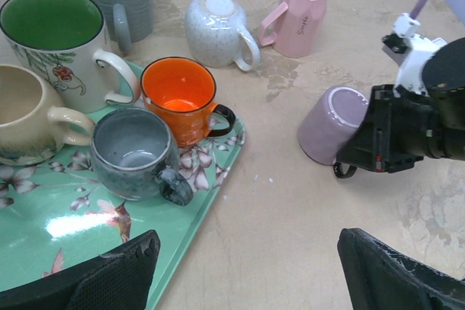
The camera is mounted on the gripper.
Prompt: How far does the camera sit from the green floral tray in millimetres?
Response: 362 millimetres

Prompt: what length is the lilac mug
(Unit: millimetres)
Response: 115 millimetres

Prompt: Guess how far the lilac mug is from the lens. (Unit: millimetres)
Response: 428 millimetres

